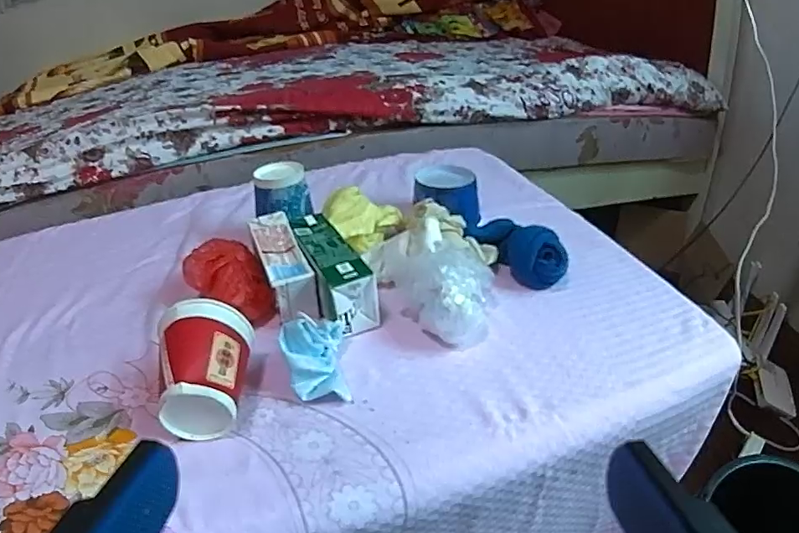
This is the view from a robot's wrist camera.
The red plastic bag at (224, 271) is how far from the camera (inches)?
16.6in.
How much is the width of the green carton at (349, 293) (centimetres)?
4.1cm.
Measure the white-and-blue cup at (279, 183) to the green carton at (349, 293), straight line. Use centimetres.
16.6cm.
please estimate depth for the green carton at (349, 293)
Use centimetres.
39.3cm.
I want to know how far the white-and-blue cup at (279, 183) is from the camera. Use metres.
0.490m.
